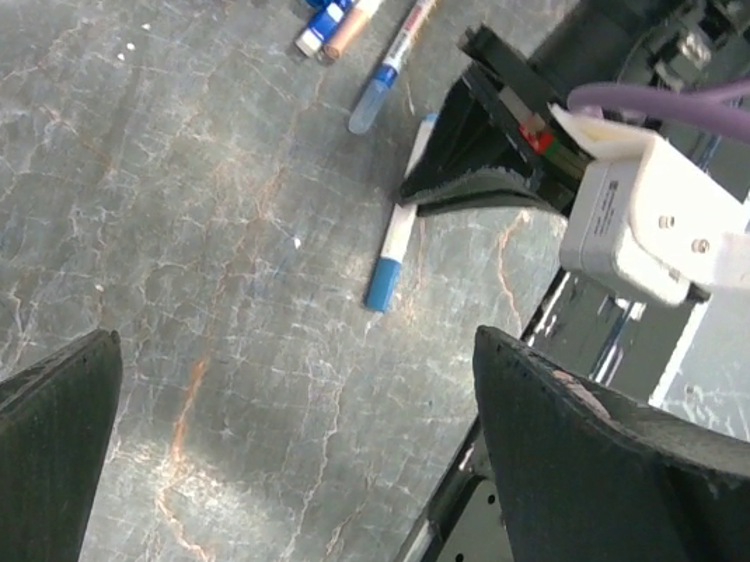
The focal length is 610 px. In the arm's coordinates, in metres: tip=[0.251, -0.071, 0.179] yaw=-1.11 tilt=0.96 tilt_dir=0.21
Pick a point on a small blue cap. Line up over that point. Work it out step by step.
Small blue cap: at (382, 286)
Going straight down, the gripper lands at: (185, 314)
Gap right in the picture ≈ 0.112 m
Gap up in the picture ≈ 0.014 m
Picture right, in the arm's axes = (cos(yaw), sin(yaw)) = (cos(-1.11), sin(-1.11)) = (0.445, -0.896)
Picture up, in the arm's axes = (-sin(yaw), cos(yaw)) = (0.896, 0.445)
Move = gap right × picture right + gap up × picture up = 0.112 × (0.445, -0.896) + 0.014 × (0.896, 0.445) = (0.062, -0.094) m
Goal = tip + move = (0.251, -0.071) + (0.062, -0.094) = (0.313, -0.165) m
Length of the move = √(0.062² + (-0.094)²) = 0.113 m
Lined up to begin with (within 0.02 m)? 0.113 ≥ 0.02, so no
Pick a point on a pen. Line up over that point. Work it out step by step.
Pen: at (382, 83)
Going straight down, the gripper lands at: (185, 314)
Gap right in the picture ≈ 0.108 m
Gap up in the picture ≈ 0.128 m
Picture right, in the arm's axes = (cos(yaw), sin(yaw)) = (cos(-1.11), sin(-1.11)) = (0.445, -0.896)
Picture up, in the arm's axes = (-sin(yaw), cos(yaw)) = (0.896, 0.445)
Move = gap right × picture right + gap up × picture up = 0.108 × (0.445, -0.896) + 0.128 × (0.896, 0.445) = (0.163, -0.040) m
Goal = tip + move = (0.251, -0.071) + (0.163, -0.040) = (0.414, -0.111) m
Length of the move = √(0.163² + (-0.040)²) = 0.168 m
Lined up to begin with (within 0.02 m)? 0.168 ≥ 0.02, so no
